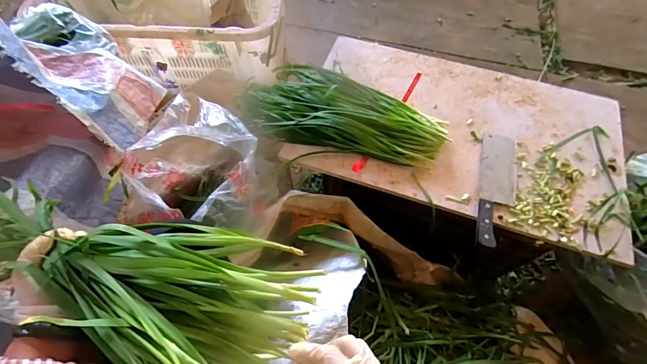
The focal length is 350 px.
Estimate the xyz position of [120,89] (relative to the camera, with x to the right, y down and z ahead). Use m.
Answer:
(-0.421, -0.191, 0.718)

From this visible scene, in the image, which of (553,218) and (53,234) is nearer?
(53,234)

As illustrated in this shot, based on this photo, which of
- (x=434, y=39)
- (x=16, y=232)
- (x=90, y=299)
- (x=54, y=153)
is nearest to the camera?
(x=90, y=299)

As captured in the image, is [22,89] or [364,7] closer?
[22,89]

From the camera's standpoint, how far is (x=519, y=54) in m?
1.397

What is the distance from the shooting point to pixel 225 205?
626 millimetres

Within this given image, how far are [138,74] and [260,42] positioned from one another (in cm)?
30.1

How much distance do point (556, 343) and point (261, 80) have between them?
1.001 meters

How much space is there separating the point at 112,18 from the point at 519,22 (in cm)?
161.5

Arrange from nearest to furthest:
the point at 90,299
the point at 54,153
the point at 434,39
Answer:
the point at 90,299
the point at 54,153
the point at 434,39

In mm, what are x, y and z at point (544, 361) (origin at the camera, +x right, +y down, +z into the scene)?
(496, 402, 791)

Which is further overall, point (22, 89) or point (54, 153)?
point (22, 89)

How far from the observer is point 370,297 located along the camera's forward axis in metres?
0.764

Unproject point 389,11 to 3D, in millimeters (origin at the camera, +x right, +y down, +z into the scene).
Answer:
(285, -734, 1513)

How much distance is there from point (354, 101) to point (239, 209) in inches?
12.93

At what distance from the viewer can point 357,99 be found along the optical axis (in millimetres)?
744

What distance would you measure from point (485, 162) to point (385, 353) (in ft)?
1.393

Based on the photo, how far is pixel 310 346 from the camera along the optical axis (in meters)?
0.323

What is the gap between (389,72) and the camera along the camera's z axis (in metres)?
0.857

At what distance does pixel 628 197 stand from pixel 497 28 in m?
1.065

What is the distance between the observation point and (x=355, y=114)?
0.726 metres

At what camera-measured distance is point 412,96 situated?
0.822 meters

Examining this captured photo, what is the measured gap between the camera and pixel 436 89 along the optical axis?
0.835 metres
